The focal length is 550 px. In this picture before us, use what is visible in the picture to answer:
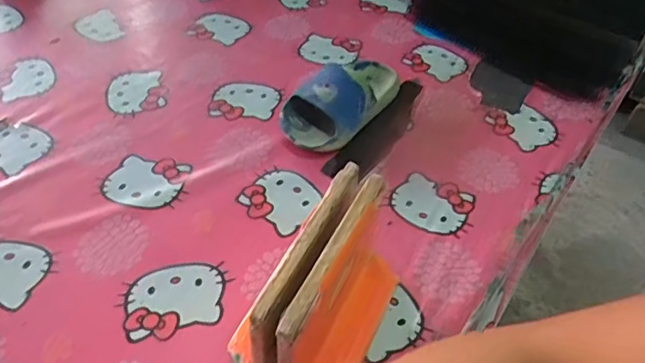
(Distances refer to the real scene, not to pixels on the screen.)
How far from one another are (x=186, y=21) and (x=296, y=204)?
395mm

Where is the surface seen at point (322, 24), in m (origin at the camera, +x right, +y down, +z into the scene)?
(0.001, -0.230, 0.812)

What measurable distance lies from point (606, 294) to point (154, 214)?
1531 millimetres

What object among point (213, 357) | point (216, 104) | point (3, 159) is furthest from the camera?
point (216, 104)

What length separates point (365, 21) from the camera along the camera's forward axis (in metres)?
0.83

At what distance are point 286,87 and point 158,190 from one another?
0.23m

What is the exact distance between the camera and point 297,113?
63.1 centimetres

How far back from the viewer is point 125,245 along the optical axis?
1.695 feet

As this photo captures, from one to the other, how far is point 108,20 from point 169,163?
12.57 inches

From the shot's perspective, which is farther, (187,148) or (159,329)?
(187,148)

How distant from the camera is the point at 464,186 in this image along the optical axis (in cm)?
59.0

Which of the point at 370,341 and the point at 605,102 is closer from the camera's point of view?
the point at 370,341

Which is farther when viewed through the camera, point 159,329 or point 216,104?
point 216,104

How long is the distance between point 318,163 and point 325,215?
18.9 centimetres

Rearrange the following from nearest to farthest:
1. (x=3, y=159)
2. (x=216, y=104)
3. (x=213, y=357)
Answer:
(x=213, y=357), (x=3, y=159), (x=216, y=104)

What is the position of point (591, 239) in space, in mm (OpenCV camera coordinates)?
(848, 184, 1750)

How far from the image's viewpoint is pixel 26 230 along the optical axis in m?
0.52

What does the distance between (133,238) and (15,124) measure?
8.90 inches

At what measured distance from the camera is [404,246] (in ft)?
1.72

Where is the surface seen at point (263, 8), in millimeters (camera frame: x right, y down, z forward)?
(-89, -259, 833)

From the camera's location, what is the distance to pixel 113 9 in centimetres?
81.1

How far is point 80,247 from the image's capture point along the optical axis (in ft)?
1.68

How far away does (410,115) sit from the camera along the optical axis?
67.5 cm
